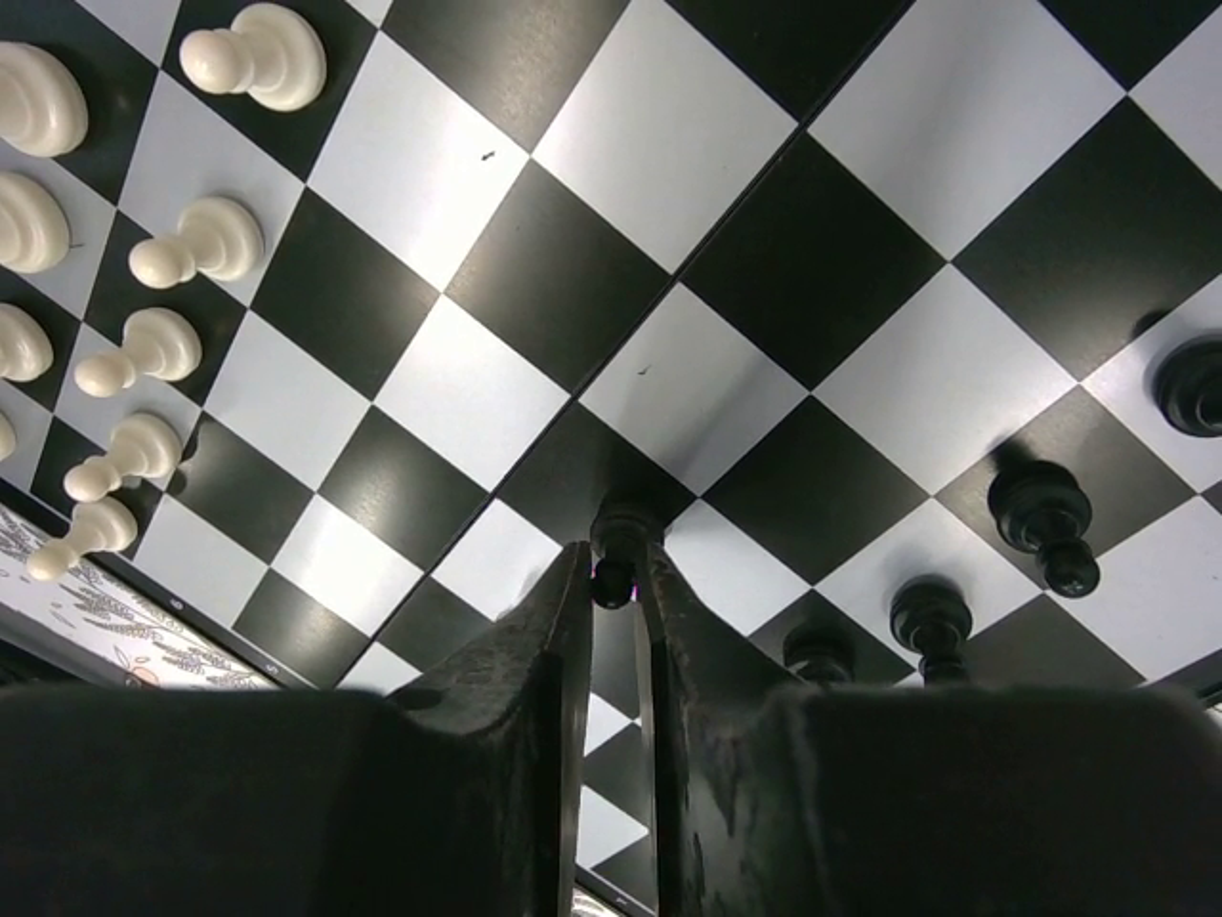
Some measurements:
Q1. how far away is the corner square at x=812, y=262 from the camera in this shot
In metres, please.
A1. Approximately 0.126 metres.

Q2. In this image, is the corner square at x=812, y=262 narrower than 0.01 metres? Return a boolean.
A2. false

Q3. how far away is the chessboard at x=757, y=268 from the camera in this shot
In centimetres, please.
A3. The camera is 12.8 centimetres from the chessboard at x=757, y=268.

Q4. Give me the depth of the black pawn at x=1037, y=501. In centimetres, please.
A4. About 13.2 centimetres from the camera.

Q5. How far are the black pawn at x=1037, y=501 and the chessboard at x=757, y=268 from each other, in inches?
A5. ~2.5 inches

